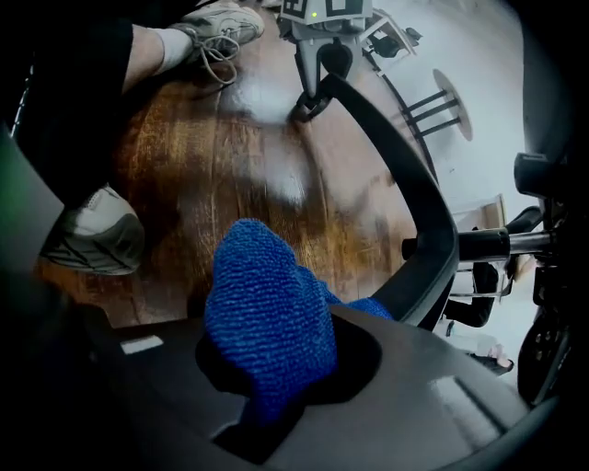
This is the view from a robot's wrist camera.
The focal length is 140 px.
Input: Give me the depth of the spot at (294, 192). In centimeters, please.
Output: About 19.3 cm.
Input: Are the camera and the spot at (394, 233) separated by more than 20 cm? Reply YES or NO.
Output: YES.
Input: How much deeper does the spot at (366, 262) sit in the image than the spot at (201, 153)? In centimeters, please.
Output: Approximately 13.6 cm.
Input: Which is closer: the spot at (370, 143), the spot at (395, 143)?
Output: The spot at (395, 143) is closest.
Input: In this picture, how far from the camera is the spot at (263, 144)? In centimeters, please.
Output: 17.5 cm from the camera.
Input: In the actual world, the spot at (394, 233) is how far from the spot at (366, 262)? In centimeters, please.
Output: 18.1 cm
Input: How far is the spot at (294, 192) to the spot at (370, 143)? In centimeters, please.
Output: It comes to 36.8 cm.
